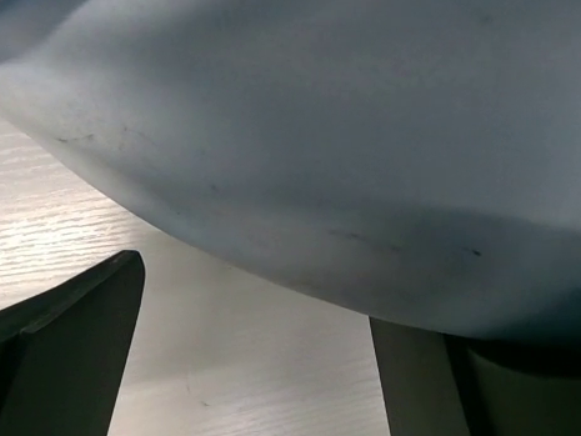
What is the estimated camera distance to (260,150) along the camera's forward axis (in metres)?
0.099

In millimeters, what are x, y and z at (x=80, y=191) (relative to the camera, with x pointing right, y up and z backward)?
(-85, 11, -194)

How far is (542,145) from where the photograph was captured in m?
0.085

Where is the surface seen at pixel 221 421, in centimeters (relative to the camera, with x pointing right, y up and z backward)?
(-2.9, -8.5, -20.5)

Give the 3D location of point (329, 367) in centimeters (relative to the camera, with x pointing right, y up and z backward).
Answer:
(1.6, -6.4, -21.2)

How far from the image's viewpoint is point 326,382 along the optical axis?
212mm

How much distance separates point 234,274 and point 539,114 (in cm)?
14.3

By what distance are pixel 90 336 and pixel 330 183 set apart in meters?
0.064

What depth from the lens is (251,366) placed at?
207 millimetres

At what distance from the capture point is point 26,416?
3.20 inches

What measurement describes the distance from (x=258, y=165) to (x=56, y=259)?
5.16 inches

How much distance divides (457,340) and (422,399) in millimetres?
20

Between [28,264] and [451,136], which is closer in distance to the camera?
[451,136]

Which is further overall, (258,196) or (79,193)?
(79,193)

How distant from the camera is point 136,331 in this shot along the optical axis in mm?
199

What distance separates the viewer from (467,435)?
0.249 feet

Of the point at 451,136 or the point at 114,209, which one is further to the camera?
the point at 114,209

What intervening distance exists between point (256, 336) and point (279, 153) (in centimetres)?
12.6

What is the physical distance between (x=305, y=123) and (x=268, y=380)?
142mm

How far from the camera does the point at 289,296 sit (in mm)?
209

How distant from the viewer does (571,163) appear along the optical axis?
83 millimetres
